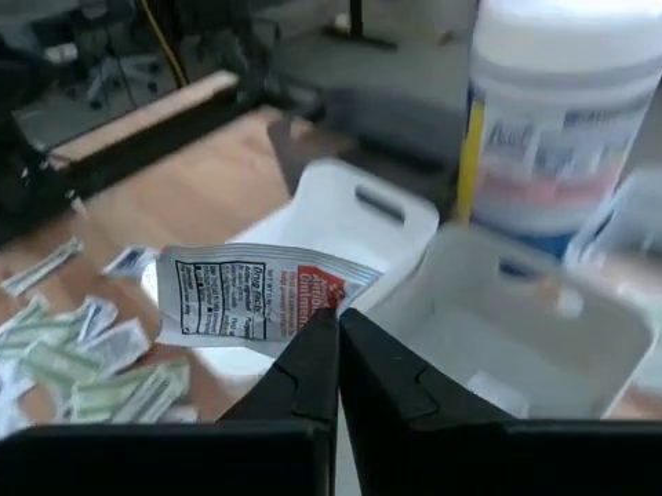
- the spot at 486,91 distance from lens: 28.6 cm
- camera depth of the spot at 385,309: 31.6 cm
- farther from camera (the spot at 326,291 vs the spot at 362,200): the spot at 362,200
- the spot at 659,66 depth estimate: 26.1 cm
